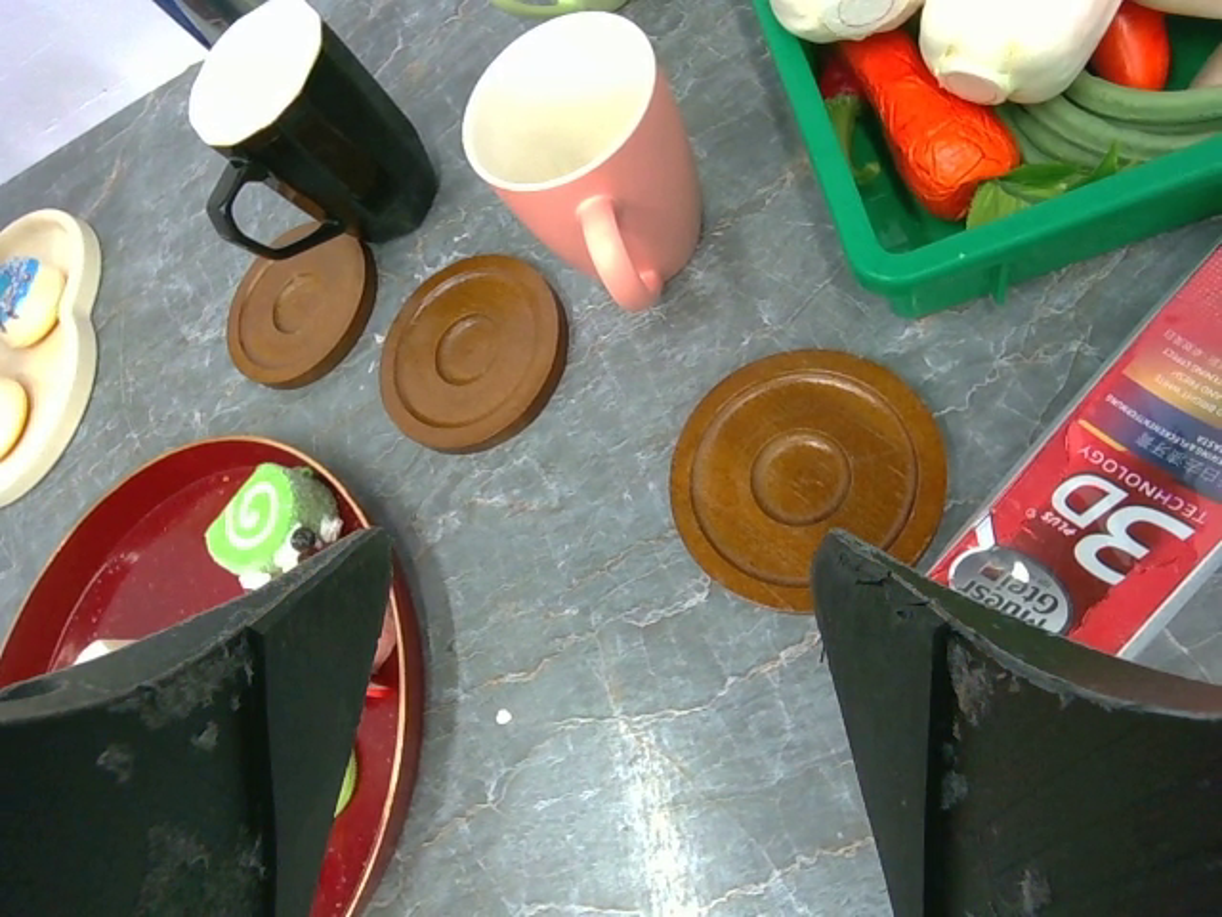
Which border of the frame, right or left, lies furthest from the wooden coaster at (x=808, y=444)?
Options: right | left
left
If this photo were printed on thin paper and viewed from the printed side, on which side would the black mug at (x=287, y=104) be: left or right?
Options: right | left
left
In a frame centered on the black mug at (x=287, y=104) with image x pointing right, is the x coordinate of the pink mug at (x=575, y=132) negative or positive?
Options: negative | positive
positive
